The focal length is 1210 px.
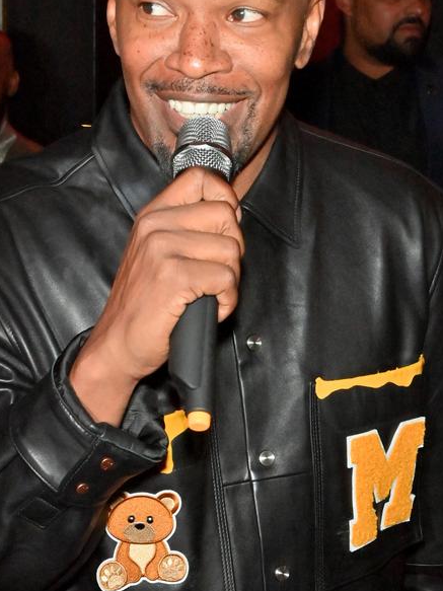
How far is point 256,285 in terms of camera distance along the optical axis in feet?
5.18

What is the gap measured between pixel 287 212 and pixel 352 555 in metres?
0.46

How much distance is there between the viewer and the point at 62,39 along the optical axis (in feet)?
13.7

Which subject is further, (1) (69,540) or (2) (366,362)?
(2) (366,362)

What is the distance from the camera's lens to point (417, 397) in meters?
1.67

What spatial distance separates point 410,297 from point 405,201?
0.14m

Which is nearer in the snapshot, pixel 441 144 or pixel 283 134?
pixel 283 134

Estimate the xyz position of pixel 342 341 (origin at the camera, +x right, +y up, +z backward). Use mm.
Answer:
(160, -60, -1601)

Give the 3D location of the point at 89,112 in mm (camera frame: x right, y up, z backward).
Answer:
(-458, 637, -4177)

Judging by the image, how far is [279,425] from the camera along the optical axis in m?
1.54

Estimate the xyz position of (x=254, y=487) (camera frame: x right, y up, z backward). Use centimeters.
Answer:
(4, -24, -151)

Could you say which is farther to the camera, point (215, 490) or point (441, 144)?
point (441, 144)

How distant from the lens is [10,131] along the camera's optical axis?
4261 mm

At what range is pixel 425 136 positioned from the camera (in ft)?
12.9

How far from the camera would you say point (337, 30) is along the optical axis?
5.79 meters

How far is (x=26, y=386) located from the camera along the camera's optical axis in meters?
1.45

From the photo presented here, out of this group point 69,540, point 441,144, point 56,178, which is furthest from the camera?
point 441,144

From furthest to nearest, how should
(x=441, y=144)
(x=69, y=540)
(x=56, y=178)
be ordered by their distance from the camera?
(x=441, y=144) > (x=56, y=178) > (x=69, y=540)

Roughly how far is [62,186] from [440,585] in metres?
0.82

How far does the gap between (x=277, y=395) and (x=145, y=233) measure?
0.45 meters

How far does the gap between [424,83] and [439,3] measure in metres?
1.69

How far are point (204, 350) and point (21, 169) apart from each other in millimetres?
545

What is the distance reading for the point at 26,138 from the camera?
4.48 m
